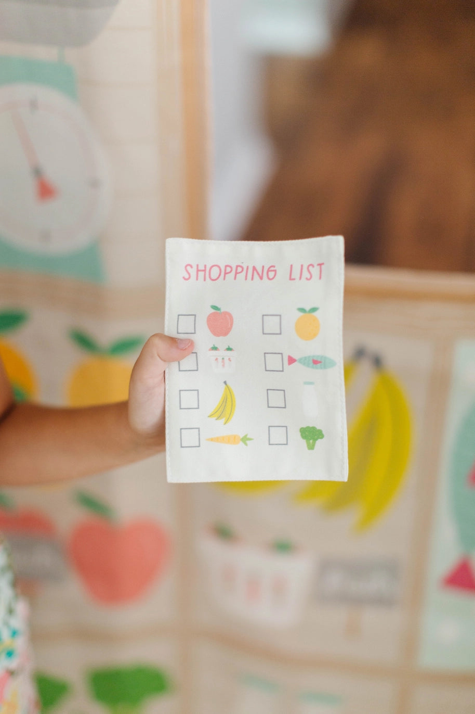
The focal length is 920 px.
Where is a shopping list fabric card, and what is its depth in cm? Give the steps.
Pixel: (255, 360)
Opposite edges: (255, 242), (258, 480)
Apparent span = √((258 − 255)² + (480 − 242)²) = 238 px
True span ≈ 15.3 cm
Distance = focal length × true span / apparent span = 920 × 15.3 / 238 = 59.1 cm
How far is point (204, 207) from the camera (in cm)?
71.4
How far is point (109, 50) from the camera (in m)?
0.654
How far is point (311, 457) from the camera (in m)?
0.597
